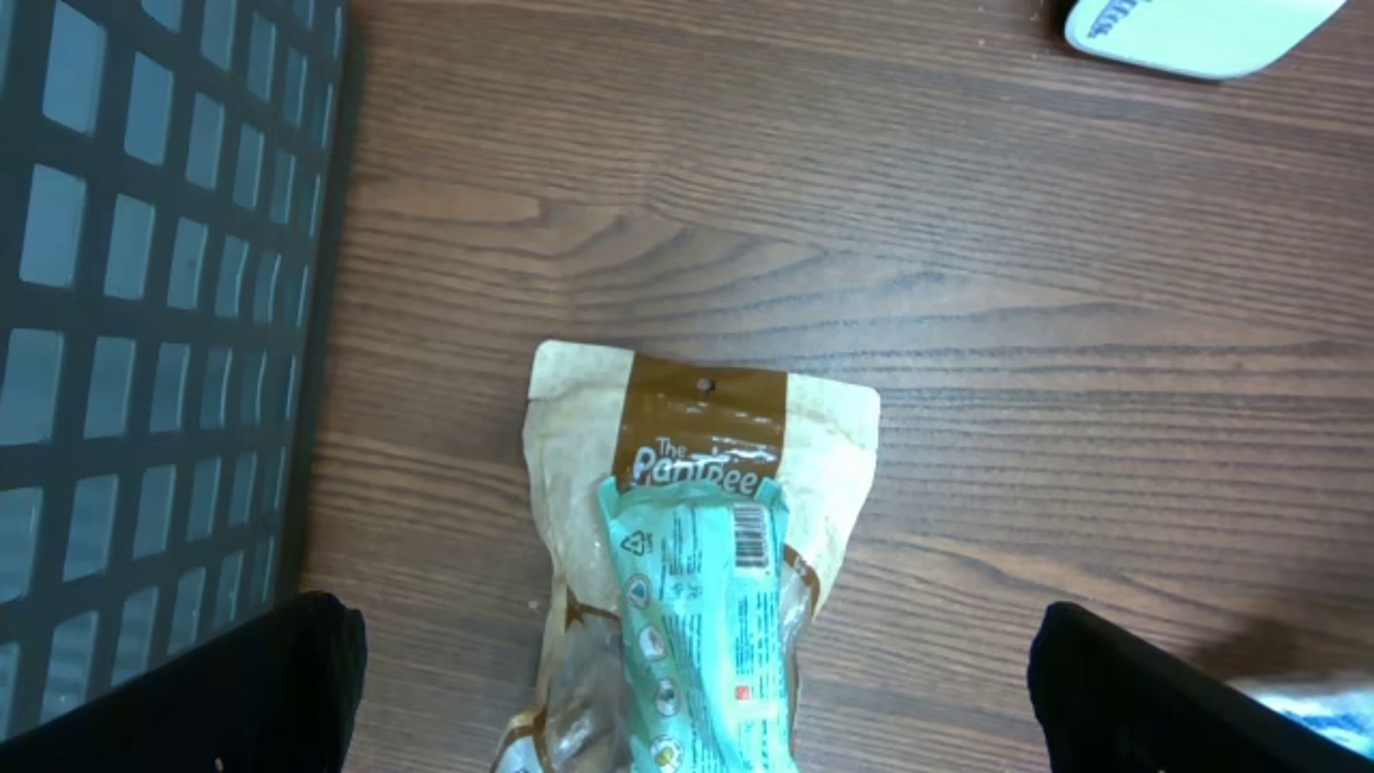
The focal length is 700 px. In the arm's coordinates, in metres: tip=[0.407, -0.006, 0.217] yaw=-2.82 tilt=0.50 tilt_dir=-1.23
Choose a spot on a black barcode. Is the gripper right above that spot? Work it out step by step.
Black barcode: at (752, 514)
Where the gripper would land: (689, 492)
Gap right in the picture ≈ 0.024 m
Gap up in the picture ≈ -0.009 m
Picture right, in the arm's axes = (cos(yaw), sin(yaw)) = (cos(-2.82), sin(-2.82)) = (-0.949, -0.316)
Picture up, in the arm's axes = (-sin(yaw), cos(yaw)) = (0.316, -0.949)
Move = gap right × picture right + gap up × picture up = 0.024 × (-0.949, -0.316) + (-0.009) × (0.316, -0.949) = (-0.026, 0.001) m
Target = tip + move = (0.407, -0.006) + (-0.026, 0.001) = (0.381, -0.005) m
Length of the move = √((-0.026)² + 0.001²) = 0.026 m
Lined up (within 0.02 m)? 0.026 ≥ 0.02, so no
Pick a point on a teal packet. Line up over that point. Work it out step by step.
Teal packet: at (694, 533)
Where the gripper would land: (689, 492)
Gap right in the picture ≈ 0.001 m
Gap up in the picture ≈ -0.015 m
Picture right, in the arm's axes = (cos(yaw), sin(yaw)) = (cos(-2.82), sin(-2.82)) = (-0.949, -0.316)
Picture up, in the arm's axes = (-sin(yaw), cos(yaw)) = (0.316, -0.949)
Move = gap right × picture right + gap up × picture up = 0.001 × (-0.949, -0.316) + (-0.015) × (0.316, -0.949) = (-0.006, 0.014) m
Target = tip + move = (0.407, -0.006) + (-0.006, 0.014) = (0.401, 0.008) m
Length of the move = √((-0.006)² + 0.014²) = 0.015 m
Lined up before the move (within 0.02 m)? 0.015 < 0.02, so yes
